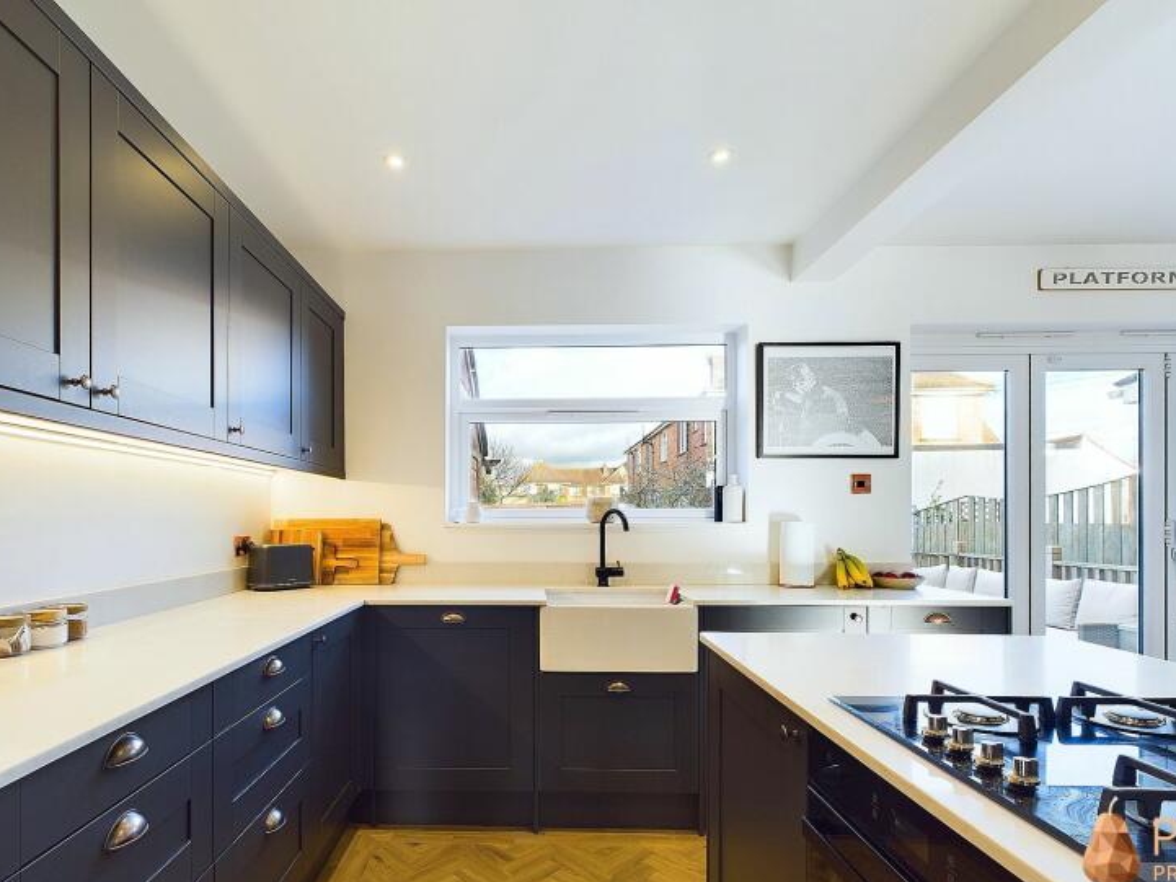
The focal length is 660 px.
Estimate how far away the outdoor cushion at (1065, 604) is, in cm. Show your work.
Edge pixels: (1063, 579), (1063, 629)
Actual size ≈ 25.9 cm
Apparent size = 629 − 579 = 50 px
Depth = focal length × actual size ÷ apparent size = 660 × 25.9 ÷ 50 = 341.9 cm
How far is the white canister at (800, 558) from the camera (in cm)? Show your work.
Edge pixels: (797, 520), (797, 588)
Actual size ≈ 32.0 cm
Apparent size = 588 − 520 = 68 px
Depth = focal length × actual size ÷ apparent size = 660 × 32.0 ÷ 68 = 310.6 cm
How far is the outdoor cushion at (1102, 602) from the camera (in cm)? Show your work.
Edge pixels: (1077, 603), (1137, 603)
Actual size ≈ 30.9 cm
Apparent size = 1137 − 1077 = 60 px
Depth = focal length × actual size ÷ apparent size = 660 × 30.9 ÷ 60 = 339.9 cm
